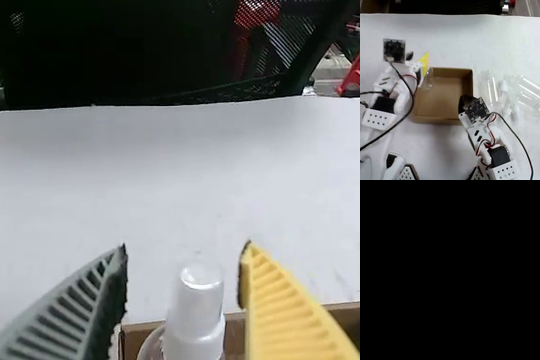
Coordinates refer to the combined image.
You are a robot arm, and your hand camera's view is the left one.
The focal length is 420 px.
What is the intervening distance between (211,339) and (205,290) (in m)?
0.03

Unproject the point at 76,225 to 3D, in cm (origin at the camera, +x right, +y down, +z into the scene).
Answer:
(-8.1, 3.6, 32.8)

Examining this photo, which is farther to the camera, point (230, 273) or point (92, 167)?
point (92, 167)

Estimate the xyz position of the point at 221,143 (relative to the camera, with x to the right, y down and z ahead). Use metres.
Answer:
(0.040, -0.035, 0.409)

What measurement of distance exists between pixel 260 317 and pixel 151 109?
1.153 feet

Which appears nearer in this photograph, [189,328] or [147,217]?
[189,328]

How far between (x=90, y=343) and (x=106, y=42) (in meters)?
0.43

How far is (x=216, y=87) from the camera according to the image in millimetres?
554

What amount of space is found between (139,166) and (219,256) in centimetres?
11.1

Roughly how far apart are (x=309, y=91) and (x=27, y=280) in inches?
21.62

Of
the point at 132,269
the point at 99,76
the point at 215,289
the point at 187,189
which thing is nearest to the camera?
the point at 215,289

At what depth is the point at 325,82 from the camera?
5.797 ft

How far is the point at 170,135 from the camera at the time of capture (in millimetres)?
409

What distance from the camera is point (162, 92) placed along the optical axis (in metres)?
0.54

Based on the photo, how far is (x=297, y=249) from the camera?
33.7 cm

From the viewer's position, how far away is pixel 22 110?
0.41 metres

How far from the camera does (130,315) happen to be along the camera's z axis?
0.28 m

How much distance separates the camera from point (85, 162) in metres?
0.37

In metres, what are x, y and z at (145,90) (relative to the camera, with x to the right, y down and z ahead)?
(-0.045, -0.113, 0.531)

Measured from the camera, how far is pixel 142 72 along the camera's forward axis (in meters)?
0.51

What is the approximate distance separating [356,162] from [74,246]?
0.27 m

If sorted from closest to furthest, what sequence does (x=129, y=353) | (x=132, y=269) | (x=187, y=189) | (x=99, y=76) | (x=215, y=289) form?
(x=215, y=289)
(x=129, y=353)
(x=132, y=269)
(x=187, y=189)
(x=99, y=76)

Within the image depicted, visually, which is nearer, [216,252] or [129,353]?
[129,353]
